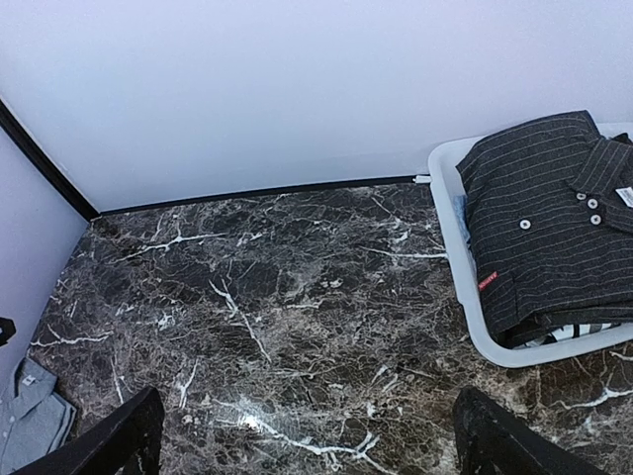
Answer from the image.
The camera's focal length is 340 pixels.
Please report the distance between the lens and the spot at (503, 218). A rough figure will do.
The camera is 32 centimeters from the spot at (503, 218).
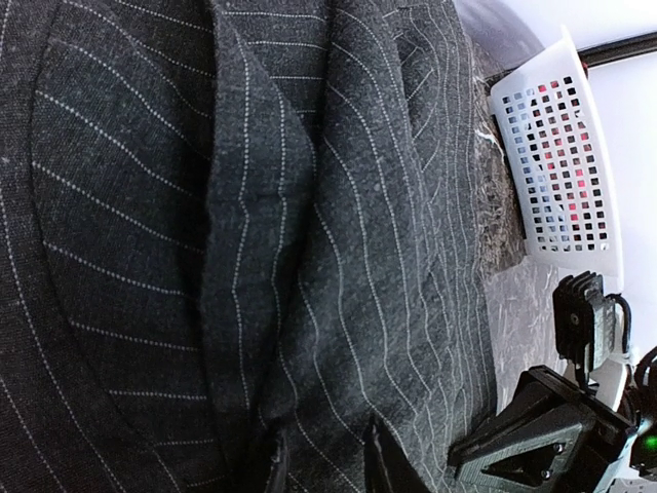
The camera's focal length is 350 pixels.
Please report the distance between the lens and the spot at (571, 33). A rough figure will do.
The camera is 38 centimeters from the spot at (571, 33).
